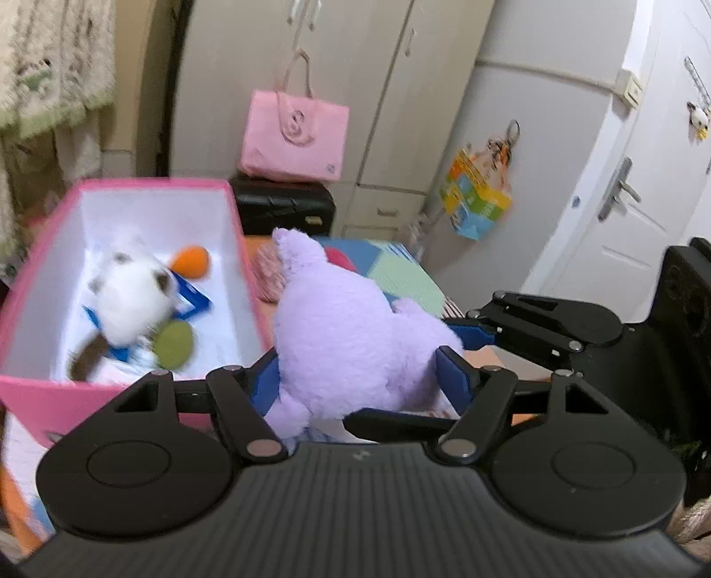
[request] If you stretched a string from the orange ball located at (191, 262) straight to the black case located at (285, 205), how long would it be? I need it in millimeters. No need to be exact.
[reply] Roughly 620 mm.
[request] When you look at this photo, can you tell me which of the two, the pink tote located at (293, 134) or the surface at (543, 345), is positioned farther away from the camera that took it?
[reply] The pink tote located at (293, 134).
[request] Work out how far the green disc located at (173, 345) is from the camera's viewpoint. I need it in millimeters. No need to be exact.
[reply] Roughly 261 mm.
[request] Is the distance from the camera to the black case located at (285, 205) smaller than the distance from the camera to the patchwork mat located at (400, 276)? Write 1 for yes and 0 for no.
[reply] 0
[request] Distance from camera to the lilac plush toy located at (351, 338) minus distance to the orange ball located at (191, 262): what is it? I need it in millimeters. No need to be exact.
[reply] Roughly -225 mm.
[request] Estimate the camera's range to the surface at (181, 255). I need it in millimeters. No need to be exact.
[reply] Roughly 351 mm.
